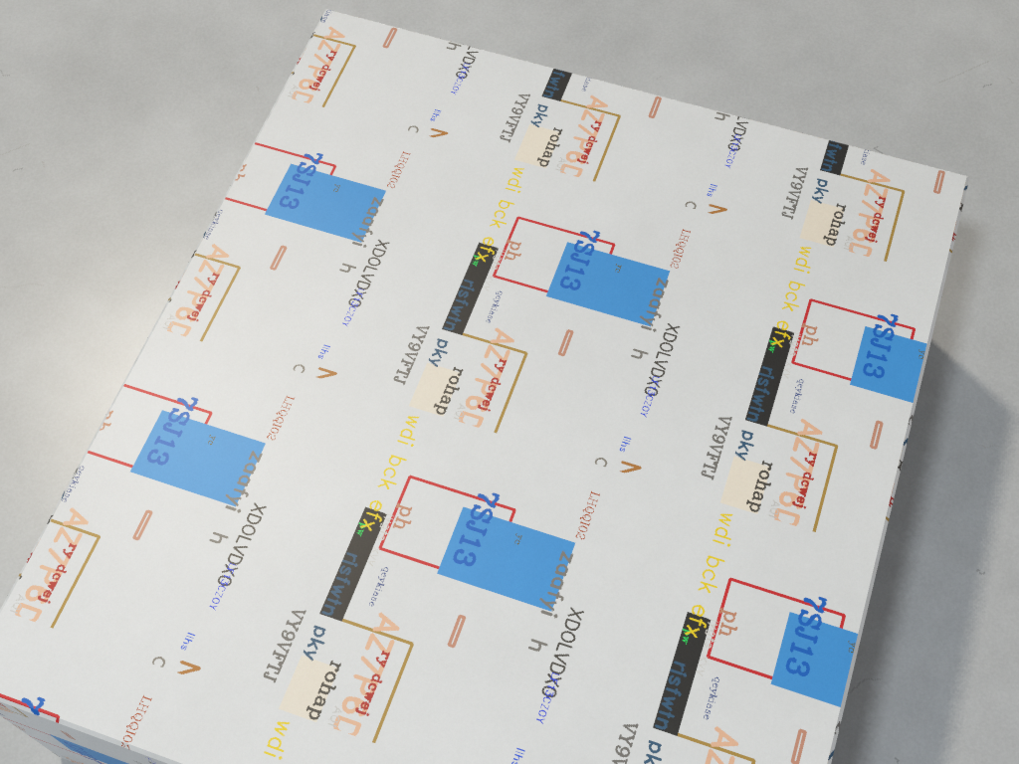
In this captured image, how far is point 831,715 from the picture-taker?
251 millimetres

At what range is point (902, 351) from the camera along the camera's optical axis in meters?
0.287

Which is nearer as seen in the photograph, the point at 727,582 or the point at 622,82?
the point at 727,582

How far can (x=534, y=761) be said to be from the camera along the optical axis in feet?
0.813

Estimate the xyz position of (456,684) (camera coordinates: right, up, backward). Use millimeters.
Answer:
(-10, -57, -255)

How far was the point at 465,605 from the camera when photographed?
26.2cm

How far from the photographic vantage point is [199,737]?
9.88 inches

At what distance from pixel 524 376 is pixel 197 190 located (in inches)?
5.79

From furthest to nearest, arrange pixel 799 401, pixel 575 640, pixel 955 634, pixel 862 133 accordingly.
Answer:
pixel 862 133, pixel 955 634, pixel 799 401, pixel 575 640

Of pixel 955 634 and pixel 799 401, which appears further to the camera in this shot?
pixel 955 634

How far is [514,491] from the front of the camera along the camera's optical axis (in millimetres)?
273

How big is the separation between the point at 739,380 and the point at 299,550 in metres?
0.098

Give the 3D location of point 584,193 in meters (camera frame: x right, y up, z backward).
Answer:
(0.017, 0.043, -0.307)

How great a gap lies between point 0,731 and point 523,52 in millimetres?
238

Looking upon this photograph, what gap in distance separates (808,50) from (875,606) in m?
0.174

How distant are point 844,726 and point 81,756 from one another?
0.172 metres

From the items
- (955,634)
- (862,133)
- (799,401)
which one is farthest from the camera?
(862,133)

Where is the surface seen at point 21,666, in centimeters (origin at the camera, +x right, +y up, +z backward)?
(-9.3, -5.4, -25.8)

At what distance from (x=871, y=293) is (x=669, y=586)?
0.082 m

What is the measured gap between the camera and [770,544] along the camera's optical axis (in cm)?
26.7

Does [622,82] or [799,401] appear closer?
[799,401]

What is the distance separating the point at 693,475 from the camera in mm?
274

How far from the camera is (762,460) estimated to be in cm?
27.5
